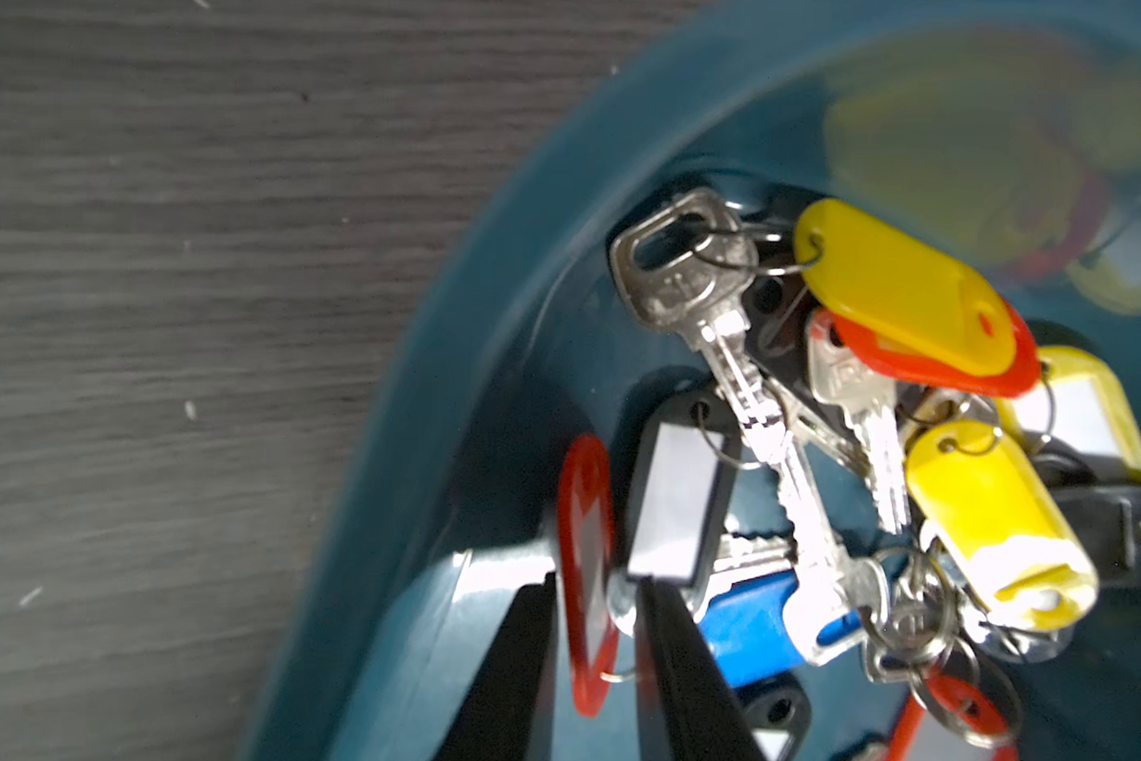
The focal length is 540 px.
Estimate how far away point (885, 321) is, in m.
0.091
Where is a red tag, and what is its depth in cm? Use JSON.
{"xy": [586, 515], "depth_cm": 9.9}
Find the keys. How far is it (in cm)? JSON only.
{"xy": [802, 432], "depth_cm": 10.8}
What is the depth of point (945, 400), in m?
0.104
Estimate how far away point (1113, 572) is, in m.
0.110
